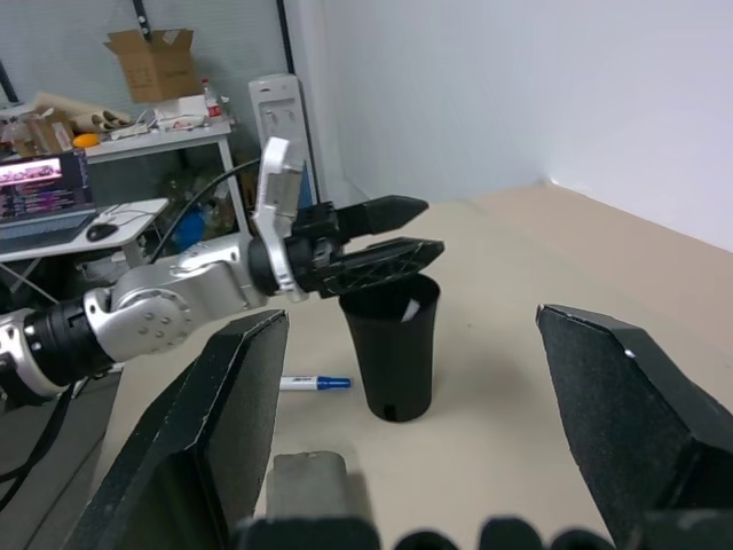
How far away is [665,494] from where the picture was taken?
6.3cm

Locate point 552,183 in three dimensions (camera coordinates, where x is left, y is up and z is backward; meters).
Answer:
(-0.362, 0.180, -0.847)

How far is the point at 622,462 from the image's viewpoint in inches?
2.82

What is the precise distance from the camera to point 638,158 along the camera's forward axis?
26.47 inches

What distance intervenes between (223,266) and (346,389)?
0.174m

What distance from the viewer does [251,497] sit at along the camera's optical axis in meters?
0.078

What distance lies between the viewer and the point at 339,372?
1.444 ft

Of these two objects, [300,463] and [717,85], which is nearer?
[300,463]

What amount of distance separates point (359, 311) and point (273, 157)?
13.5 centimetres

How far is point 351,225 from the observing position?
1.176 ft

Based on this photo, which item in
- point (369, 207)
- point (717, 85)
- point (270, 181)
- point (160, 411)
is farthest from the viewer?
point (717, 85)

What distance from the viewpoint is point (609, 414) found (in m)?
0.075

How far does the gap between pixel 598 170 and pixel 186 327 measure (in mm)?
710

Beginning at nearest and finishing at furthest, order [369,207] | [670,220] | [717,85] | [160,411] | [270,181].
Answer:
[160,411]
[270,181]
[369,207]
[717,85]
[670,220]

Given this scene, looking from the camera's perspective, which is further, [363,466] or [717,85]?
[717,85]

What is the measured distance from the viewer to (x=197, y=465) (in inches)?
2.38

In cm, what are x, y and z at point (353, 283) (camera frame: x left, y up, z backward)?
(0.5, -0.3, -31.1)

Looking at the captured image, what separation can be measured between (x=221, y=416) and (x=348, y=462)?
1.008 ft

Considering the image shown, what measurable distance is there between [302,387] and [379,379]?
99 mm

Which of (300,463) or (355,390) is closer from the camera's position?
(300,463)

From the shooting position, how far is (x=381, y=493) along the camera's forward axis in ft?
1.050

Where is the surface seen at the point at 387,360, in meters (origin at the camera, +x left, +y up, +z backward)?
(-0.020, -0.061, -0.338)
